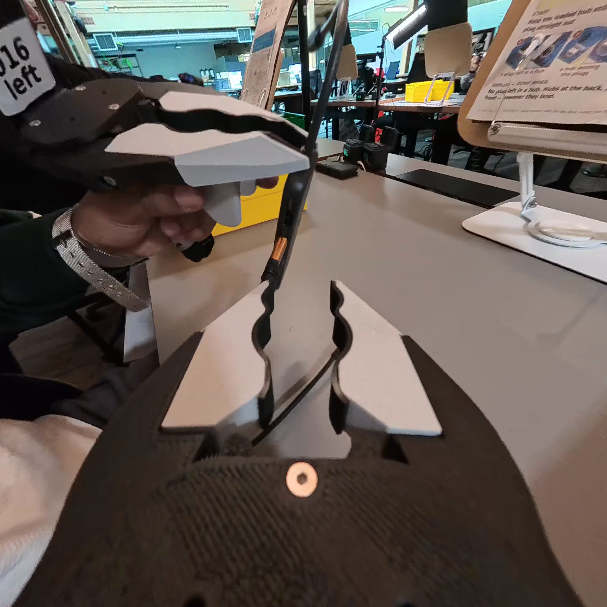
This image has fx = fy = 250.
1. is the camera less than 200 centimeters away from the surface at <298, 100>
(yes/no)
no
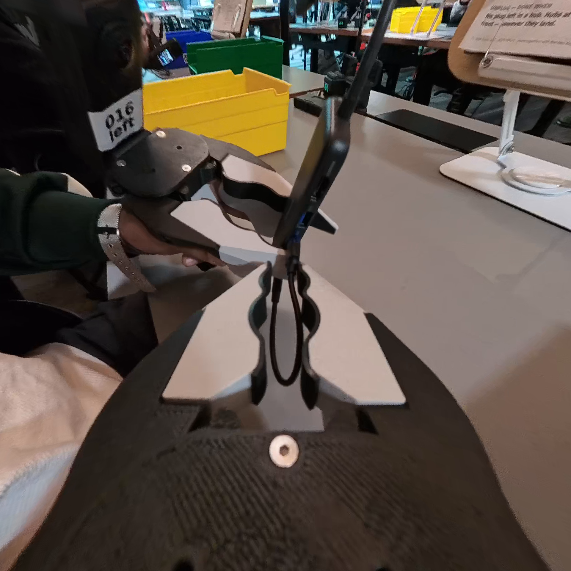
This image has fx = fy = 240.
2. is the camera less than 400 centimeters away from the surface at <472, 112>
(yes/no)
yes
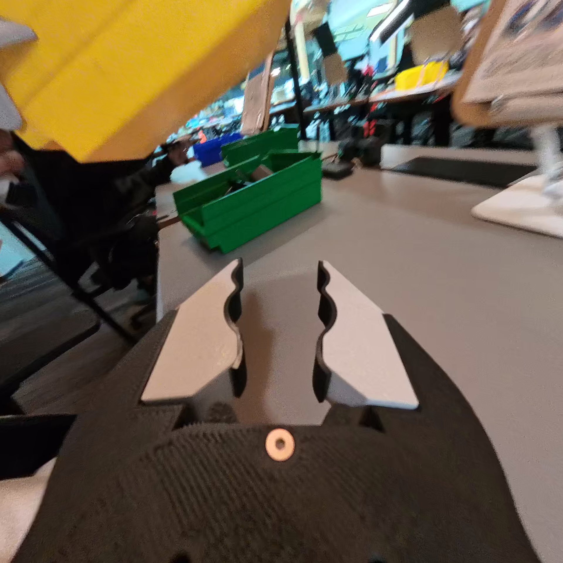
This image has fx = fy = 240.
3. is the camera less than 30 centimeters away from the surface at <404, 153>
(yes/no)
no
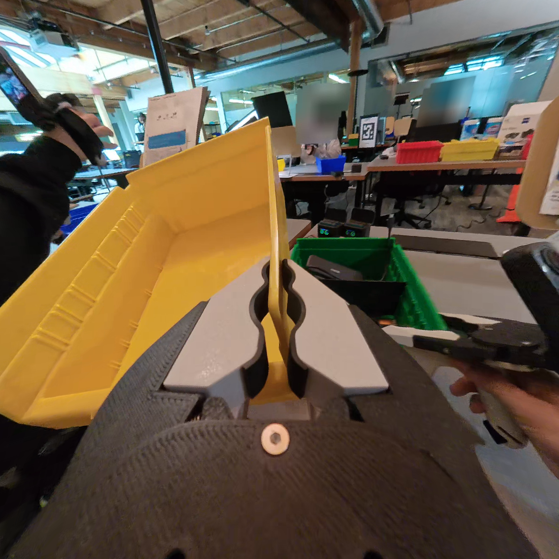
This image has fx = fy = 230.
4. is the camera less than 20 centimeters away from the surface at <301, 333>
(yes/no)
yes
